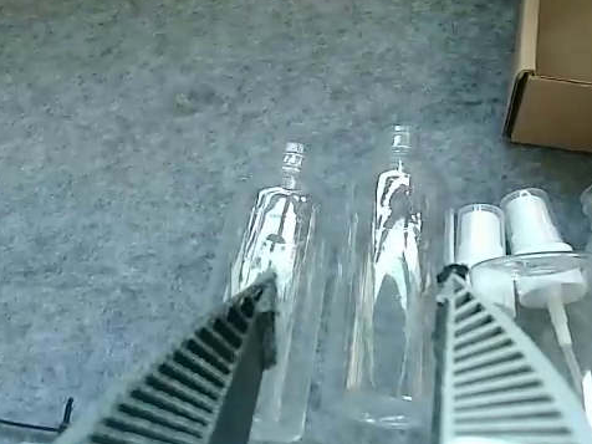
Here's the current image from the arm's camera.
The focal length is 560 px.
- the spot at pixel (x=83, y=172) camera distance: 275 mm.
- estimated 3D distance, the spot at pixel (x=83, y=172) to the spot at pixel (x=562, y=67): 233 mm.
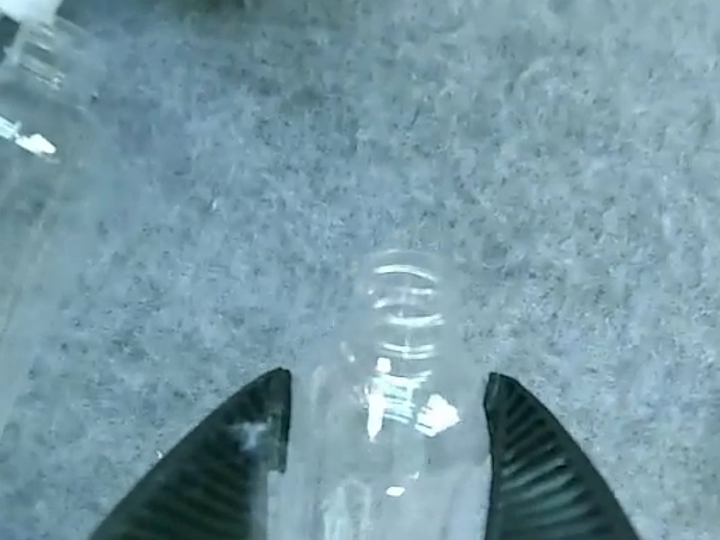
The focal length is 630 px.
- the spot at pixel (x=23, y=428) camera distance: 176 mm.
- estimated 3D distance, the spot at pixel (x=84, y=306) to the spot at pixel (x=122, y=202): 30 mm.
